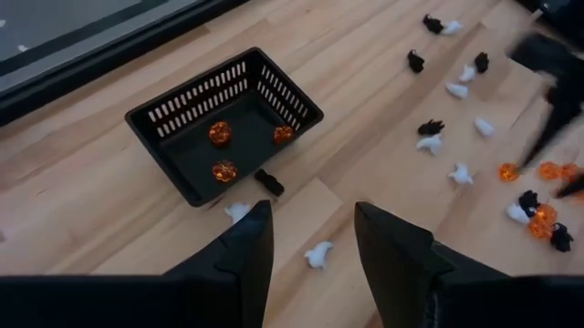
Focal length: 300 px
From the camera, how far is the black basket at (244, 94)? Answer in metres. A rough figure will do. roughly 0.35 metres
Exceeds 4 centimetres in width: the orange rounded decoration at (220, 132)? no
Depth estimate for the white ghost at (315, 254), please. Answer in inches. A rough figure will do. roughly 11 inches
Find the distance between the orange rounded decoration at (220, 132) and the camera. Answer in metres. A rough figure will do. roughly 0.32 metres
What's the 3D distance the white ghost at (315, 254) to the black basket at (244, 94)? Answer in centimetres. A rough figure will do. roughly 20 centimetres
